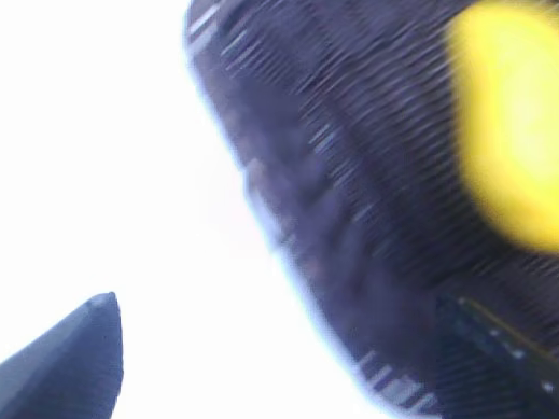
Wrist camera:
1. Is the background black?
No, it's bright white.
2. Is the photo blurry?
Yes, it's quite blurry.
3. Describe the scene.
A blurry close-up shows a dark, ribbed or woven-looking object against a very bright white background. A smooth yellow object sits over the dark surface at the right. Dark gripper fingertips show at the lower left and lower right edges.
4. How far back from the lens is pixel [169, 143] (meters)? Return JSON.
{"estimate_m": 0.278}
5. How far is the point near [529, 122] from me, looking through this camera (meters)? Return JSON.
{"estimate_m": 0.223}
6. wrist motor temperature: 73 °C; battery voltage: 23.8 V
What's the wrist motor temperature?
73 °C
7. depth from camera for pixel [260, 198]
[meters] Return JSON.
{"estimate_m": 0.274}
8. Checking: how far is pixel [309, 251] from my camera right now (meters)? Return JSON.
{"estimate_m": 0.270}
